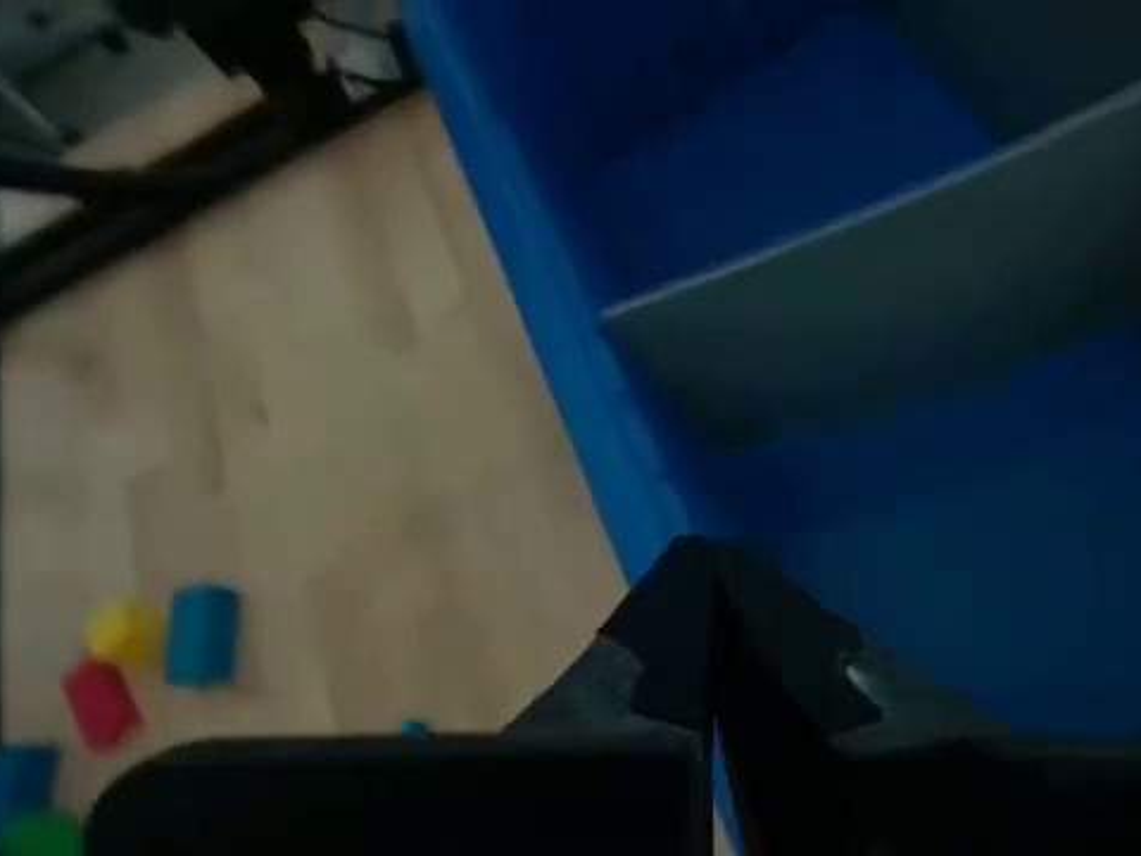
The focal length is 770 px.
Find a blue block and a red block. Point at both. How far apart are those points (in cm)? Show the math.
Blue block: pixel (205, 605), depth: about 49.2 cm
Red block: pixel (103, 709), depth: about 50.0 cm
Gap in the image plane: about 10.2 cm
Depth gap = 50.0 - 49.2 = 0.8 cm
Distance = sqrt(gap in the image plane^2 + depth gap^2) = sqrt(10.2^2 + 0.8^2) = 10.2 cm
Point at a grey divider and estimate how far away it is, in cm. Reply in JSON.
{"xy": [966, 274], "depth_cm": 31.8}
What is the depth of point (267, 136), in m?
0.665
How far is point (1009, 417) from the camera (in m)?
0.400
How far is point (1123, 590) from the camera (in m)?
0.356
